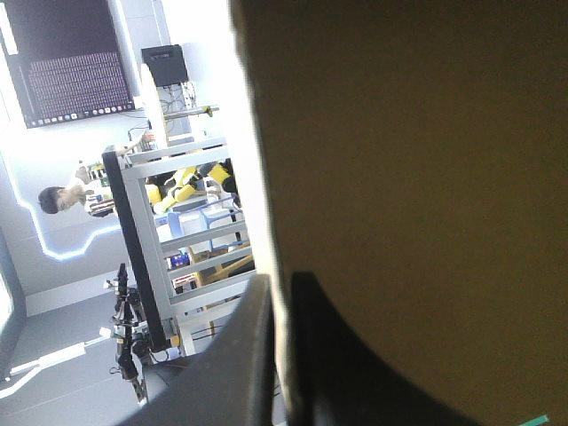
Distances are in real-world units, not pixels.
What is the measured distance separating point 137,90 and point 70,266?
2673 mm

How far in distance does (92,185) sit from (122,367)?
1508mm

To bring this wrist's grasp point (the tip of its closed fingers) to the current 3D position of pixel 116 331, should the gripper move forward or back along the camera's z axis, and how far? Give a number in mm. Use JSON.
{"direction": "forward", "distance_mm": 1921}

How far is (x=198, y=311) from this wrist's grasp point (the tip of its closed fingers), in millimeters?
2076

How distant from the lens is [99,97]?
6.116m

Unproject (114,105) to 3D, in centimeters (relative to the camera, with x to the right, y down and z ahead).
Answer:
(-231.4, -119.8, 617.2)

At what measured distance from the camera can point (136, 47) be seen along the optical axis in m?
6.200

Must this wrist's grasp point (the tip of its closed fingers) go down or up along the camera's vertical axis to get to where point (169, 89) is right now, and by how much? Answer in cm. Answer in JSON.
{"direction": "up", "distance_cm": 139.1}

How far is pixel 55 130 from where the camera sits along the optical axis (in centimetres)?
602.4

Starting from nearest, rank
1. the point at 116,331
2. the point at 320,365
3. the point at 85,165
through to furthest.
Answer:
the point at 320,365
the point at 116,331
the point at 85,165

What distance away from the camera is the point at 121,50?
6.150 meters

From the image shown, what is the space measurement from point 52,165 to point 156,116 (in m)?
3.135

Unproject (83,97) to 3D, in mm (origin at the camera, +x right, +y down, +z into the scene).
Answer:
(-2694, -1284, 6063)

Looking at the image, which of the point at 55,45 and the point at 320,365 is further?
the point at 55,45

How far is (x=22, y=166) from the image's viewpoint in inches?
234.84

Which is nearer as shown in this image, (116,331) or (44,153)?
(116,331)

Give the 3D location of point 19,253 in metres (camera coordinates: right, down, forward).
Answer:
(-3.573, 0.858, 6.064)

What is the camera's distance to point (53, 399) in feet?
15.250

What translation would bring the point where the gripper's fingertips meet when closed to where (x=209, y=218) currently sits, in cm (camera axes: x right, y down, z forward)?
(-79.0, 28.1, 476.5)

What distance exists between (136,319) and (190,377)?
7.431 feet

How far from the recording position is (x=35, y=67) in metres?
5.859

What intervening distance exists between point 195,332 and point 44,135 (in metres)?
4.911

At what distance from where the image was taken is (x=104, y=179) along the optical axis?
3004 millimetres

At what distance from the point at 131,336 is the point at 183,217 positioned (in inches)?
126.92

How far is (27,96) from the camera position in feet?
19.290

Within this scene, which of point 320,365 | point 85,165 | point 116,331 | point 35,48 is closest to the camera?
point 320,365

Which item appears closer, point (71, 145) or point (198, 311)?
point (198, 311)
